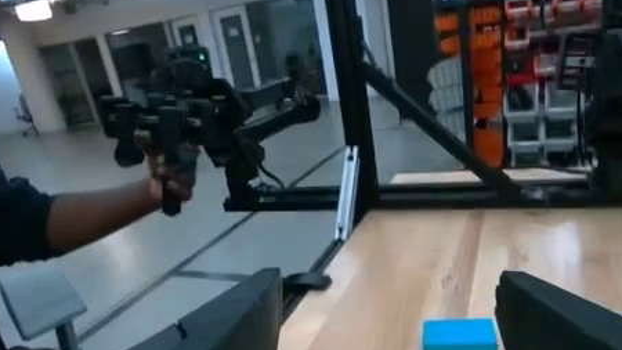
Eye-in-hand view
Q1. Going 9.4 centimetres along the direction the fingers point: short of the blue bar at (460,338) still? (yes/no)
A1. Yes

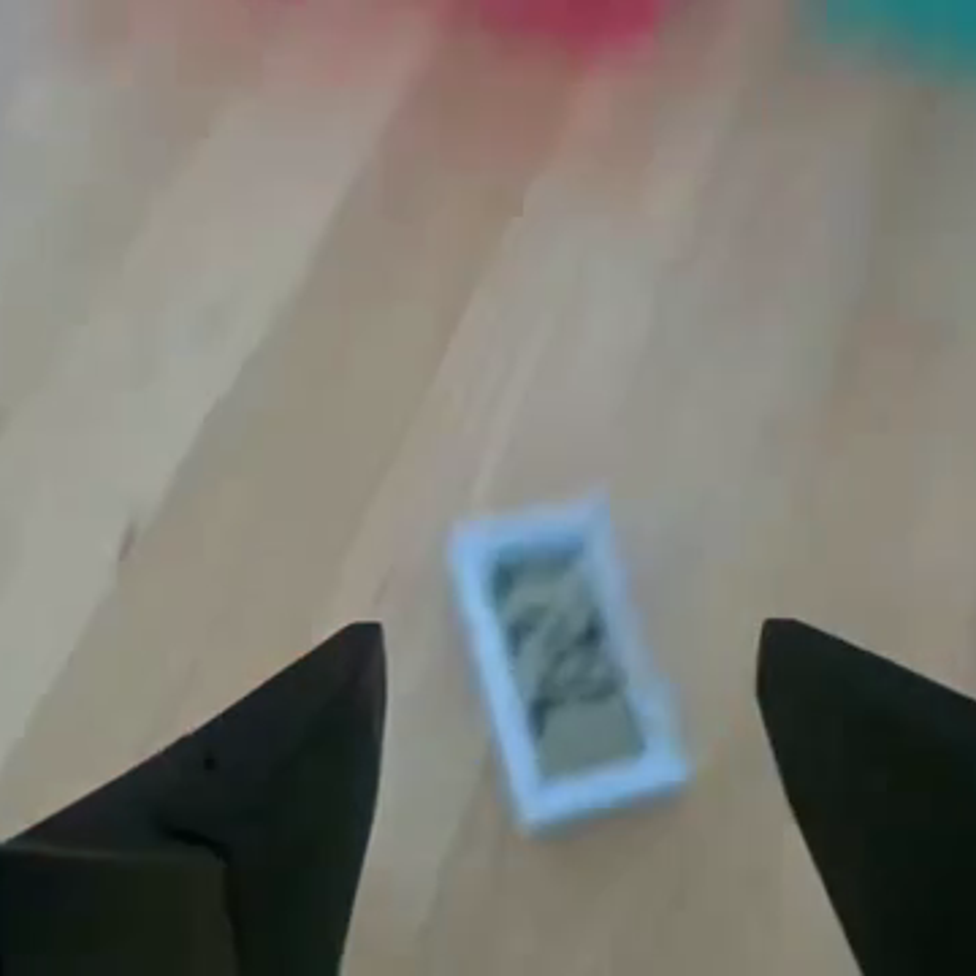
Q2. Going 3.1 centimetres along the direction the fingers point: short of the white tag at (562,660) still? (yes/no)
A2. Yes

